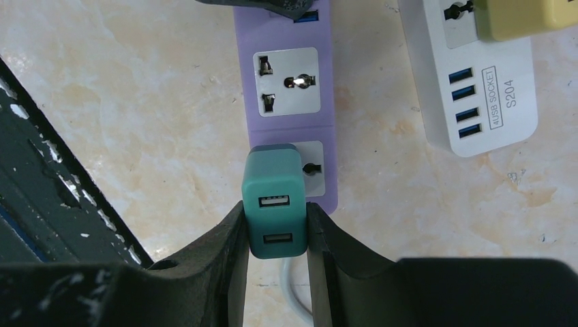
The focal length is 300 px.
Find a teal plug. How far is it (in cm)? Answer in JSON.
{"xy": [272, 174], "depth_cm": 11.7}
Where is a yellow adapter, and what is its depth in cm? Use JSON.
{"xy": [525, 16], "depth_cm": 11.5}
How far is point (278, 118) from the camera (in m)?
0.160
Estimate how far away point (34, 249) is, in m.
0.218
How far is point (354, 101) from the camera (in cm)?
18.8
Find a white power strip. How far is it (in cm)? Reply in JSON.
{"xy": [477, 89], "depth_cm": 15.5}
